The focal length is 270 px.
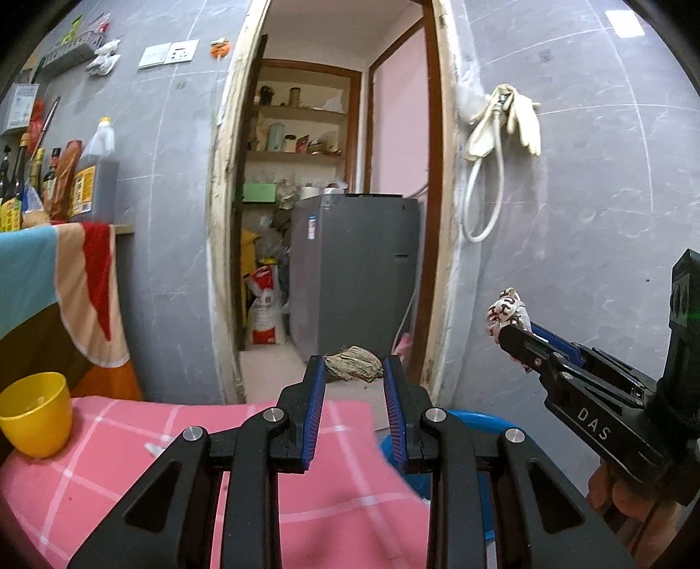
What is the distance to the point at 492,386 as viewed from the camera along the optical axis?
81.1 centimetres

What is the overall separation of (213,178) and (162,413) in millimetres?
531

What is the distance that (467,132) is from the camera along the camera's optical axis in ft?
2.437

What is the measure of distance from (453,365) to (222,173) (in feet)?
3.253

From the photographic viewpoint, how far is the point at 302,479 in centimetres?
21.0

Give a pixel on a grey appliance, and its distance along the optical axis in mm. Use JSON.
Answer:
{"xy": [355, 267], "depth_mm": 1132}

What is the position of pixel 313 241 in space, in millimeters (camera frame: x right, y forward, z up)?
(-160, 1109, 226)

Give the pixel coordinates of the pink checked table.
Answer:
(131,464)

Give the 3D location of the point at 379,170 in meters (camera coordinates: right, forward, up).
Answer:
(0.180, 1.628, 0.818)

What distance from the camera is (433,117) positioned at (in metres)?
0.809

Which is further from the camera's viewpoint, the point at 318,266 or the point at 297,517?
the point at 318,266

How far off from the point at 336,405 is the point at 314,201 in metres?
0.927

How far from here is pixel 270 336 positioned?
157.6 cm

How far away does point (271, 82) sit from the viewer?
1.539 m

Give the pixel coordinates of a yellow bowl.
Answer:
(37, 414)

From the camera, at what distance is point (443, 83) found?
2.345ft

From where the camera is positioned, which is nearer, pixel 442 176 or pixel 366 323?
pixel 442 176

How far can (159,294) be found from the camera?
54.8cm

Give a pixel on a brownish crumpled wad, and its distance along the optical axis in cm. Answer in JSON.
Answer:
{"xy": [353, 369], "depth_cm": 12.3}

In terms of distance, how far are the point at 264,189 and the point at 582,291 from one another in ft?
5.695

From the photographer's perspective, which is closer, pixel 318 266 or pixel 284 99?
pixel 318 266
